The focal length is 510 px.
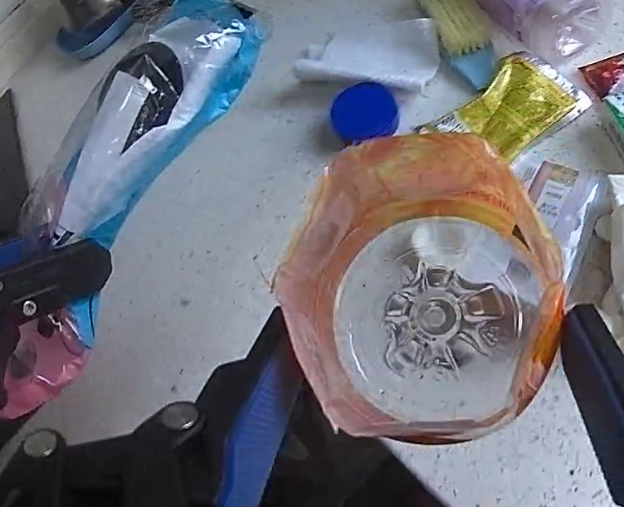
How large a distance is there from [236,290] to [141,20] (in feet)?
1.169

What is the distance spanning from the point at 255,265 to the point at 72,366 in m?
0.149

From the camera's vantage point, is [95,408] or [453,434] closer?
[453,434]

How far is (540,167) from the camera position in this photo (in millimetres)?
268

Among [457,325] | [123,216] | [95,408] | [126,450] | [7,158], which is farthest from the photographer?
[7,158]

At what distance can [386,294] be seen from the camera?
0.100 meters

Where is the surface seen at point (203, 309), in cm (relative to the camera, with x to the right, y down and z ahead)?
(-7.1, 3.7, 32.0)

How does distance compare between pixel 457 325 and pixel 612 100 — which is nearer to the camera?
pixel 457 325

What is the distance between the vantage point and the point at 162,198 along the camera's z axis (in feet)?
1.217

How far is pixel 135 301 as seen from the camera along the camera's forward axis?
0.344 metres

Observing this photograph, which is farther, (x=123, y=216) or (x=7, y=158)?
(x=7, y=158)

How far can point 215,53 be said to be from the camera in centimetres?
16.2

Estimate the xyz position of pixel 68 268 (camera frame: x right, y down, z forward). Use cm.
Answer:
(-8.6, 0.8, 16.3)

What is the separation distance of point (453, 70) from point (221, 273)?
8.15 inches

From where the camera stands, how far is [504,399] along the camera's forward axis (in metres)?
0.093

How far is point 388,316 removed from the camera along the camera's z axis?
0.328 ft

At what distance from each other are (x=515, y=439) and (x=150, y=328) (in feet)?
0.775

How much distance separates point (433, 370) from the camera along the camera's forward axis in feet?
0.320

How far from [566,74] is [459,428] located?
28.1 centimetres

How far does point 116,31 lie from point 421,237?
52.2 cm

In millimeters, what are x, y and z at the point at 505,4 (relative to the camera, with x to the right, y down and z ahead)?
(121, -162, 280)

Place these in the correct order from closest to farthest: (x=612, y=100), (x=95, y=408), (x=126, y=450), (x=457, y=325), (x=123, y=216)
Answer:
(x=126, y=450) < (x=457, y=325) < (x=123, y=216) < (x=612, y=100) < (x=95, y=408)

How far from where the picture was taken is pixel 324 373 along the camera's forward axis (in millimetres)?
102
